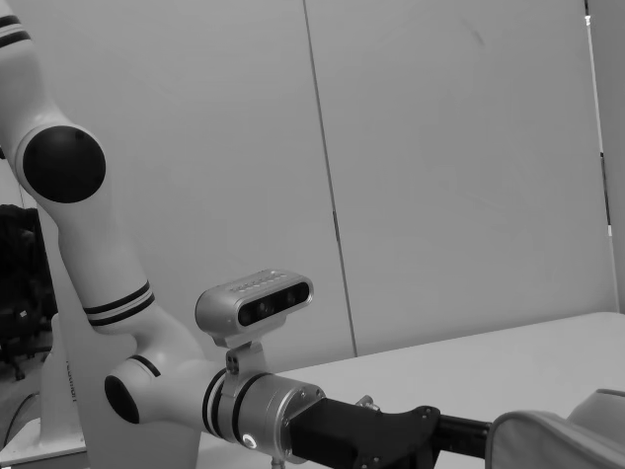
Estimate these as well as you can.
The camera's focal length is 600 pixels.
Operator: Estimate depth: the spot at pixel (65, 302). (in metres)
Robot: 0.845m
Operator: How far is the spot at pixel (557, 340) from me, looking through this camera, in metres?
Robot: 0.832m
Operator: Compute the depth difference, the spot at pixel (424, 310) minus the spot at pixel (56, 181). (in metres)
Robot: 0.447m
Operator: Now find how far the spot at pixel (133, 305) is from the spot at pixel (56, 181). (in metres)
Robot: 0.119m
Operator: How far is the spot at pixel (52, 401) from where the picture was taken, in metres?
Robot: 2.224m
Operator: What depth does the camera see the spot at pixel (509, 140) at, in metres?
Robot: 0.877m
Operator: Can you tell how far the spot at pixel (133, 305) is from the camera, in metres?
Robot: 0.507m
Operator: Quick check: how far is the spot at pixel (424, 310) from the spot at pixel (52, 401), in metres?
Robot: 1.804m
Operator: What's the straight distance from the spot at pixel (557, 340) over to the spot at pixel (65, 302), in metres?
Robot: 0.688m
